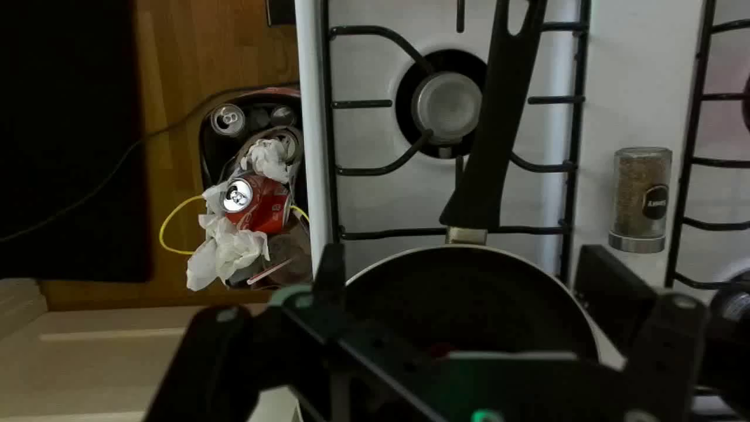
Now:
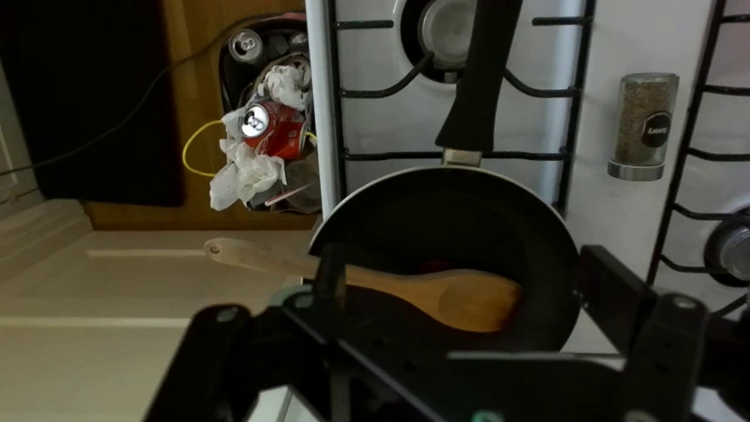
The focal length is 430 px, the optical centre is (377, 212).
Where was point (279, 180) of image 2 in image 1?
[261, 256]
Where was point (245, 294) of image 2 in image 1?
hidden
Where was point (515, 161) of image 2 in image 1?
[515, 235]
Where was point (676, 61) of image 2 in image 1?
[665, 136]
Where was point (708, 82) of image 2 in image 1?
[695, 155]
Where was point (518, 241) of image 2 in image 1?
[526, 319]
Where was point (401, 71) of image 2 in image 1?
[396, 148]
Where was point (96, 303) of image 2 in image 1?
[47, 396]
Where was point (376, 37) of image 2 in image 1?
[373, 115]
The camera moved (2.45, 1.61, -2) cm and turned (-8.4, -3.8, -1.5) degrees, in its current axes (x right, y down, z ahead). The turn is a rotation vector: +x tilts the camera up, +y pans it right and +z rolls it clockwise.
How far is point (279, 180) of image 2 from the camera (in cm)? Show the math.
Same point in image 1: (261, 256)
Lens distortion: small
Without the rotation = (261, 256) rotated by (8.4, 3.8, 1.5) degrees = (291, 190)
Parallax in x = 291 - 279 = 12 px
Pixels from centre = 291 - 377 = -86 px
Depth = (focal length * move right - pixels from centre * move ahead) / parallax = (430 * 2.45 - (-86) * (-2)) / 12 = (1053.5 - 172) / 12 = 881.5 / 12 = 73.5 cm
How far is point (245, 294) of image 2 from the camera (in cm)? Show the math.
Same point in image 1: hidden, so can't triangulate
Estimated depth: about 114.6 cm
